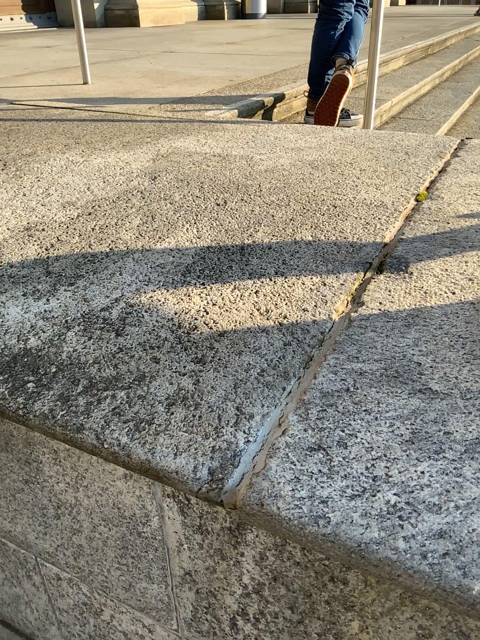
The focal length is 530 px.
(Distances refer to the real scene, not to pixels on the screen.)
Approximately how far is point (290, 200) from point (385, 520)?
2.34 feet

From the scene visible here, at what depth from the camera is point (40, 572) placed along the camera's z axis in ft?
3.53

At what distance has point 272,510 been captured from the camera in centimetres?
45

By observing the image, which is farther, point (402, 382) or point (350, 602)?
point (350, 602)

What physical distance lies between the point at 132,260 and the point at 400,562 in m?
0.58

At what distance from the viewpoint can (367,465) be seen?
471 mm

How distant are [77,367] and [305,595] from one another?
406mm

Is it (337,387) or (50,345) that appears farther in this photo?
(50,345)

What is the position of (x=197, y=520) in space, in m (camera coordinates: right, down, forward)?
(-0.06, 0.28, 0.71)

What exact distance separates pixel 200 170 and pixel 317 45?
139 cm

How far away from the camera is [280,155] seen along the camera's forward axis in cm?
133

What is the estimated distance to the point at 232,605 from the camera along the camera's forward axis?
2.52ft

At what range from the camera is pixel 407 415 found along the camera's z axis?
1.71 ft

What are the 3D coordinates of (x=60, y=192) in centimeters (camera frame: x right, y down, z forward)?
(-37, -25, 111)

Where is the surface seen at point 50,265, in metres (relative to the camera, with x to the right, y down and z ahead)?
(-0.29, -0.07, 0.82)

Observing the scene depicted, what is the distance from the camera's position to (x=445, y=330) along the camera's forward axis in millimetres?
639

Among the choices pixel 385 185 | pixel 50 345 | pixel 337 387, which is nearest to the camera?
pixel 337 387

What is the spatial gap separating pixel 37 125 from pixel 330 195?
3.76 feet

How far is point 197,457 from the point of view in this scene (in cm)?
49

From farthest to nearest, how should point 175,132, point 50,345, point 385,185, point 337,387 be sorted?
point 175,132 > point 385,185 > point 50,345 > point 337,387

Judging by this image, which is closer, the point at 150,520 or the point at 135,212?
the point at 150,520

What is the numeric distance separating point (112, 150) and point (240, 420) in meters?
1.09

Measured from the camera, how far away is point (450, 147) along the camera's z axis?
138 cm
